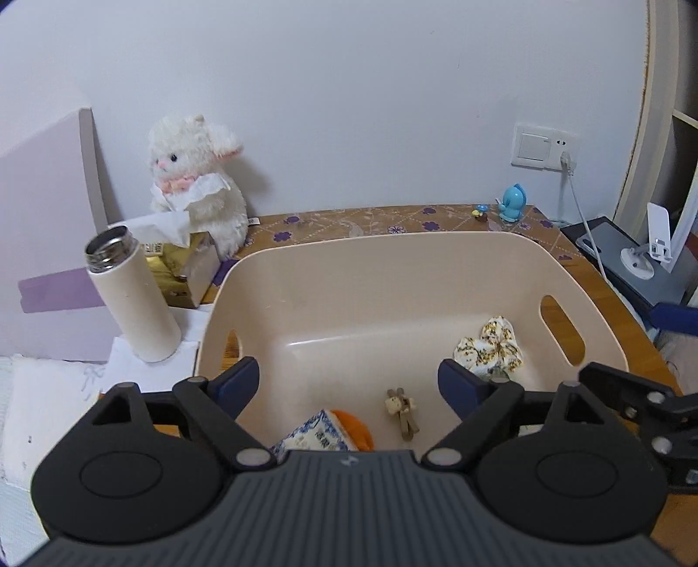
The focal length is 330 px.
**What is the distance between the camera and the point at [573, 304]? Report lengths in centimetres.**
I'd estimate 23.6 centimeters.

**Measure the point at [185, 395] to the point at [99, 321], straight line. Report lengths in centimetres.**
Close to 67.0 centimeters.

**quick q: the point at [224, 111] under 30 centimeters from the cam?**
Nope.

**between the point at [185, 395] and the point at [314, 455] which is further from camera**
I'd go with the point at [185, 395].

